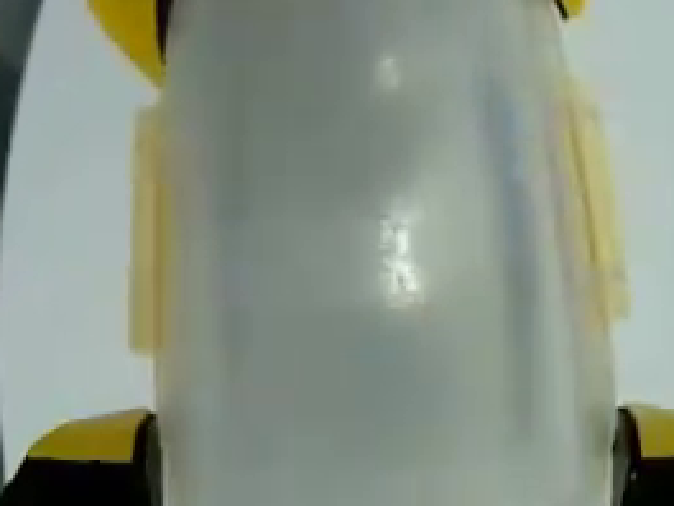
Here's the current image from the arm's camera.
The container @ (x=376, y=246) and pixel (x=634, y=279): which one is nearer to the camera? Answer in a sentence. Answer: Looking at the container @ (x=376, y=246) and pixel (x=634, y=279), what sits nearer the lens is the container @ (x=376, y=246).
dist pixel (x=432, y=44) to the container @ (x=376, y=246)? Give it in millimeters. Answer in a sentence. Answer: In the real scene, pixel (x=432, y=44) and the container @ (x=376, y=246) are separated by 59 mm, point to point.
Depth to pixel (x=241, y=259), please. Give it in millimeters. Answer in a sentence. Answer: From the lens, pixel (x=241, y=259) is about 136 mm away.
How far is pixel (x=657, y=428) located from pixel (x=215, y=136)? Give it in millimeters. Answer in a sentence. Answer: The 3D distance between pixel (x=657, y=428) and pixel (x=215, y=136) comes to 127 mm.
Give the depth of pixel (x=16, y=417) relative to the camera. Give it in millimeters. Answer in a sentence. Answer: The camera is separated from pixel (x=16, y=417) by 198 mm.
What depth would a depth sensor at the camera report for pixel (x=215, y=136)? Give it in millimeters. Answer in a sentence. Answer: Pixel (x=215, y=136) lies at roughly 141 mm from the camera.
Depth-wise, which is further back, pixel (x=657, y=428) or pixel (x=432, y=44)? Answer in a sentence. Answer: Of pixel (x=657, y=428) and pixel (x=432, y=44), the one farther from the camera is pixel (x=432, y=44).
